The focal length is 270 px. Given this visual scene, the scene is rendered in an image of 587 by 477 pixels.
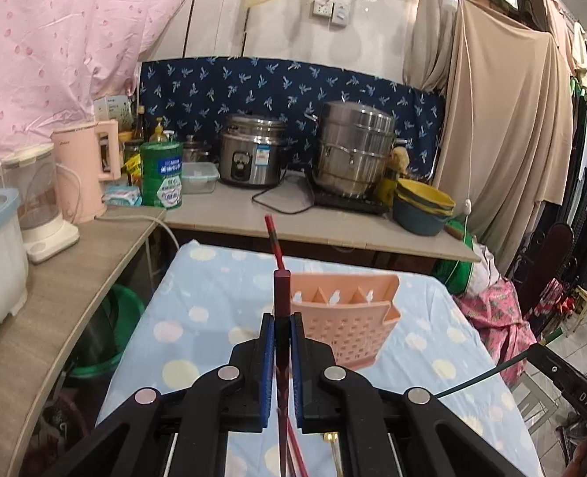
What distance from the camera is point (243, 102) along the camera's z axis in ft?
3.519

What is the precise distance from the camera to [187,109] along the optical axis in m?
1.076

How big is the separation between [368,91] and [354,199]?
565mm

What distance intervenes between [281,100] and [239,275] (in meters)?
0.865

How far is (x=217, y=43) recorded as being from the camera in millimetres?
1004

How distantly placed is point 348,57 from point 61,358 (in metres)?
1.471

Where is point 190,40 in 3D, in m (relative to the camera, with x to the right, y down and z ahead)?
(-0.480, -0.960, 0.976)

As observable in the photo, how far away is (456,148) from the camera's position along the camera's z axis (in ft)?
3.497

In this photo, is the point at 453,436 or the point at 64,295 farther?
the point at 64,295

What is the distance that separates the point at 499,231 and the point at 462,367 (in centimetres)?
111.9

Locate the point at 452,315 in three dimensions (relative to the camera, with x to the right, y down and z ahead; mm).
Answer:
(387, 182, 555)

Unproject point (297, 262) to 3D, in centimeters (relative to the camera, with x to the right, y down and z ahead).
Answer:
(0.9, 5.6, 63.2)

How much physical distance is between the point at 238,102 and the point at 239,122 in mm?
281

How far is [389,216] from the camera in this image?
1002 mm

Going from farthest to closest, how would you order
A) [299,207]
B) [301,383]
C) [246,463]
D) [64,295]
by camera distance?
[299,207]
[64,295]
[246,463]
[301,383]

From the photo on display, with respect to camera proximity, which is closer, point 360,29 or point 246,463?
point 246,463

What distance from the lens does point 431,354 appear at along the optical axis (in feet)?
1.432

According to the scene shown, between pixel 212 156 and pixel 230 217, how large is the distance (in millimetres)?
514

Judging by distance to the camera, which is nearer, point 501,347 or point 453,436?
point 453,436

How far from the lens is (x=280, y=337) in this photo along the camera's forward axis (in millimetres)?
112

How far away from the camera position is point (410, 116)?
1.103 metres

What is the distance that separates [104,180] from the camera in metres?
0.550

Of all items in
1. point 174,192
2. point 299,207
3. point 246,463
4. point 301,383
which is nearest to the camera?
point 301,383
